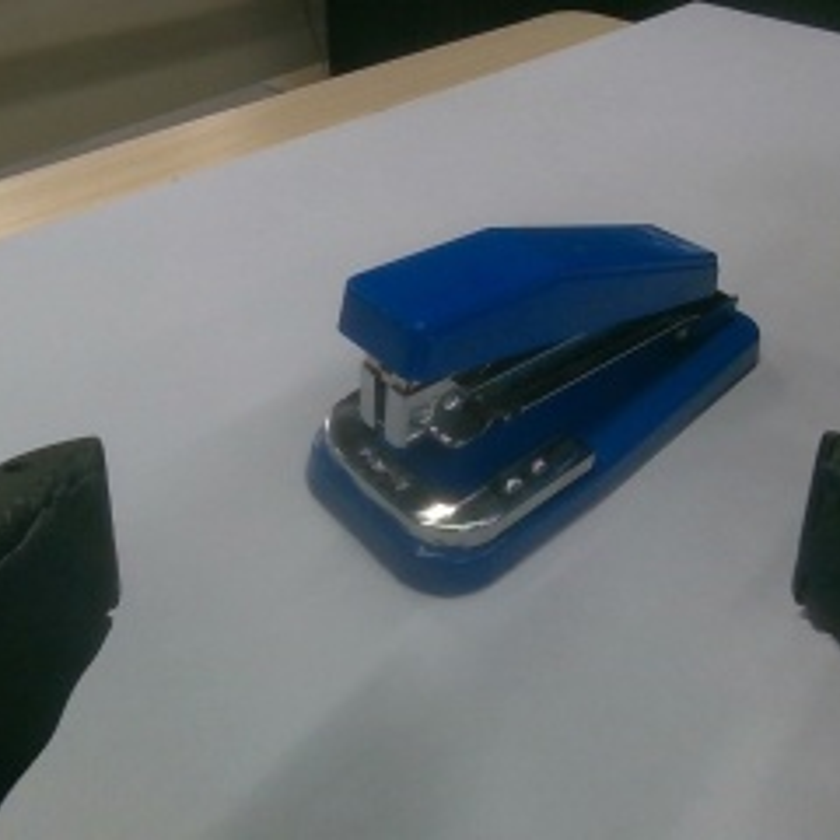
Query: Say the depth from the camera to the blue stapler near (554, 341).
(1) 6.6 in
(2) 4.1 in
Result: 1
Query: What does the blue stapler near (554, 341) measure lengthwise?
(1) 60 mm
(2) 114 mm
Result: 2
